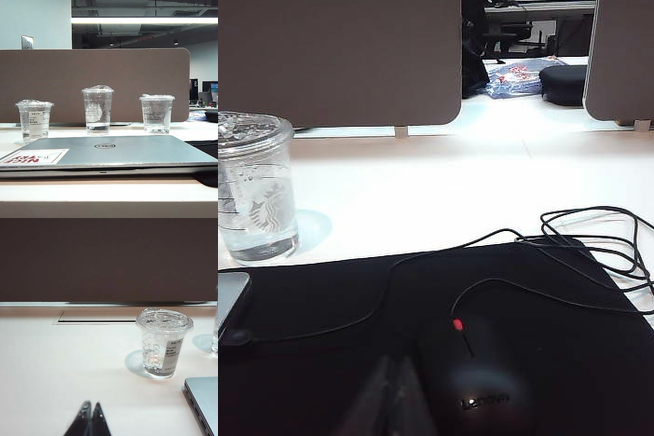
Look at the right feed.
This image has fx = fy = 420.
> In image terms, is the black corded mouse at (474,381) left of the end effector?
no
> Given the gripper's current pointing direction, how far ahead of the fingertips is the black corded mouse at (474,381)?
Around 0.093 m to go.
